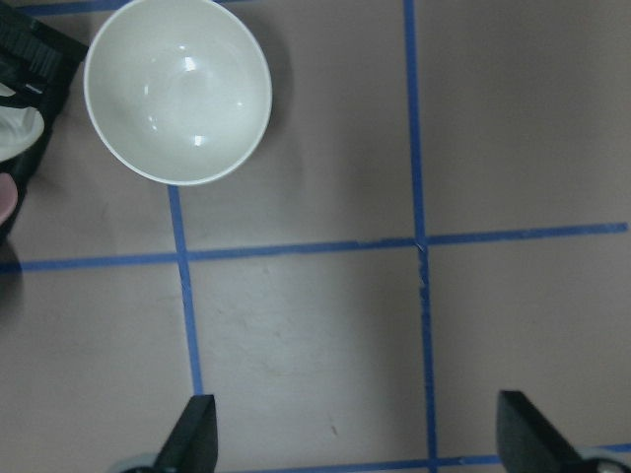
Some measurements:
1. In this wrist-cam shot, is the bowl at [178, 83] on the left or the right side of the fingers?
Left
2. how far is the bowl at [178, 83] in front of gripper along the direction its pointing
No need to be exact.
30 centimeters
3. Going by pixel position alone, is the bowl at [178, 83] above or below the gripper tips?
Above
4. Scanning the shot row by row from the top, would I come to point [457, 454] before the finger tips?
No
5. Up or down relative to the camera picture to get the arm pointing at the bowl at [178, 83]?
Up
